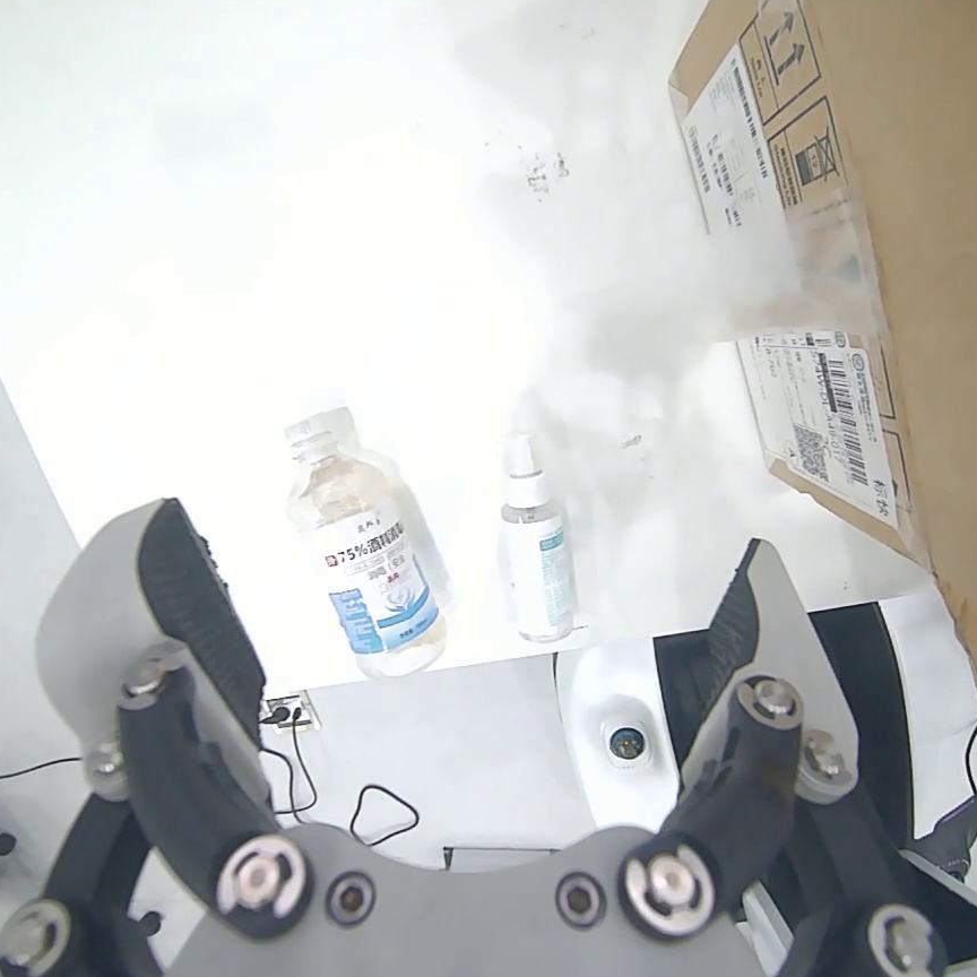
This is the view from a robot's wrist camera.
From the image, the width of the small white spray bottle seen at (536, 565) is estimated at 0.038 m.
Judging from the image, the small white spray bottle seen at (536, 565) is about 0.139 m long.
